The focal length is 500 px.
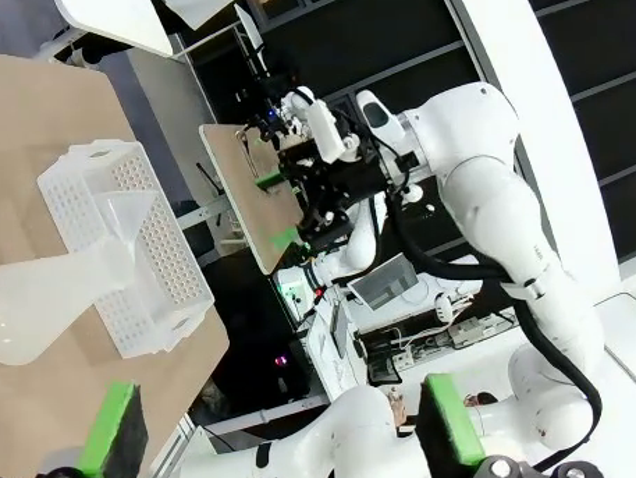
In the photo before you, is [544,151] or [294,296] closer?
[294,296]

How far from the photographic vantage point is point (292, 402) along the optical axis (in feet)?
6.567

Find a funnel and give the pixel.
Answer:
(110,219)

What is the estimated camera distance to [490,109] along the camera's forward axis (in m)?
0.576

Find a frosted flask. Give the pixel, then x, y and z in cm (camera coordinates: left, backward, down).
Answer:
[28,310], at (24.8, -38.0, 6.0)

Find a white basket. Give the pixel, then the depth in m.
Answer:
(167, 278), 0.785 m

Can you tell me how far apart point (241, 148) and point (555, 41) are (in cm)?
343.4

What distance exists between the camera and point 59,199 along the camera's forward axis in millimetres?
578

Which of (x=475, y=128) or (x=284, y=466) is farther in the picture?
(x=284, y=466)

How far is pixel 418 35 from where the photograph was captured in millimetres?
4206

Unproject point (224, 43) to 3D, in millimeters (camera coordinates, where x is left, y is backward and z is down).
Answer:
(842, -4374, -1811)

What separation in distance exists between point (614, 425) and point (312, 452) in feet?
10.192

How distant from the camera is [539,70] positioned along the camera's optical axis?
13.278ft

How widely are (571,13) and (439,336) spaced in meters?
3.274

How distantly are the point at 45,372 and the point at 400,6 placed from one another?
173.93 inches

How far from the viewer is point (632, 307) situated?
4.027 meters

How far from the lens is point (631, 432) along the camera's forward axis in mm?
2769

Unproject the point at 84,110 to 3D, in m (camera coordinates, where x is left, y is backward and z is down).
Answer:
(0.387, -0.761, -0.217)

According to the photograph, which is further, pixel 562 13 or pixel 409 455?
pixel 562 13

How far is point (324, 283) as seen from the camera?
1.946 meters
